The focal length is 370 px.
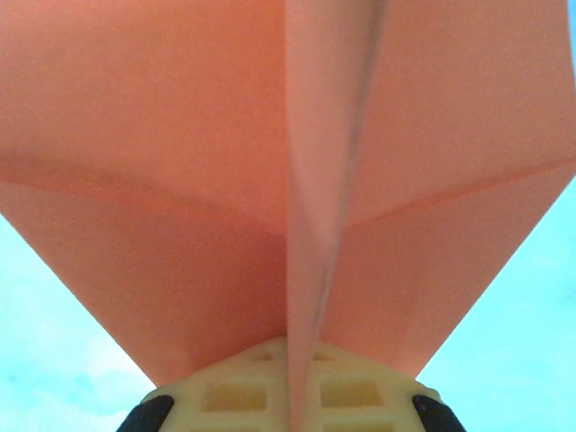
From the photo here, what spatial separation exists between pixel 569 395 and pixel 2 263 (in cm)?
26.2

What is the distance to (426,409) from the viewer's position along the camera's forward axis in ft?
0.195

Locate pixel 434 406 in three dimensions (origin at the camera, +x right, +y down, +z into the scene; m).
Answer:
(0.024, 0.031, 0.061)

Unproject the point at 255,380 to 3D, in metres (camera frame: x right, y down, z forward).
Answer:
(-0.006, 0.031, 0.071)

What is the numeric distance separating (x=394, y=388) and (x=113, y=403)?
16.7cm

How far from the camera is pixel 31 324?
0.178 meters

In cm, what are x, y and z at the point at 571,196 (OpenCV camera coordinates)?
(11.1, -0.8, 14.4)

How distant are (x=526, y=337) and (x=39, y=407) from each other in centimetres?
23.3

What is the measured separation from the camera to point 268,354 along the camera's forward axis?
8.0cm

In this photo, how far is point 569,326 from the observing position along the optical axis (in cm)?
15.3

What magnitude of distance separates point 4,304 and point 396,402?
19.5 centimetres

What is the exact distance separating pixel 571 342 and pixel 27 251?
243 millimetres

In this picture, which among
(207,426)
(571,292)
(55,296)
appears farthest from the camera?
(55,296)

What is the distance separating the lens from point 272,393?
6.5cm

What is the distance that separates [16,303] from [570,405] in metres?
0.256

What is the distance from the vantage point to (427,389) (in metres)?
0.067

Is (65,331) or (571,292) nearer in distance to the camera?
(571,292)

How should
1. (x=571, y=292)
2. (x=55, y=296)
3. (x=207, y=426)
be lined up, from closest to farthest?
(x=207, y=426)
(x=571, y=292)
(x=55, y=296)

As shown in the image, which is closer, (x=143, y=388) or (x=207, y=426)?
(x=207, y=426)

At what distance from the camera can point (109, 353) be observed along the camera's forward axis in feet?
0.579

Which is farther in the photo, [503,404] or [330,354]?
[503,404]

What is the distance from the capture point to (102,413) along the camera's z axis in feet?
0.600

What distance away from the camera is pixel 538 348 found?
0.510 feet
